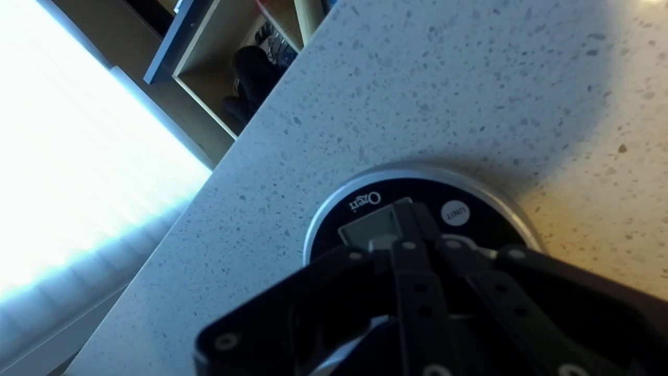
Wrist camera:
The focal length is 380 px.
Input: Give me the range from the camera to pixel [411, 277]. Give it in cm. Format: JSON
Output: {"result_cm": 10.2}
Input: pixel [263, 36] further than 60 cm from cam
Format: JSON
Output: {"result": true}
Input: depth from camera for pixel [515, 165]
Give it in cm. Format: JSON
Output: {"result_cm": 21.9}
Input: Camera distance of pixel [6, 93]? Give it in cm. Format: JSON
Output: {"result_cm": 74.2}
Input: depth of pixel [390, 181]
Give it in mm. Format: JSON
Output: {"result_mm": 225}
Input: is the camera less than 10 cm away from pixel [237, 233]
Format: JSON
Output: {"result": false}
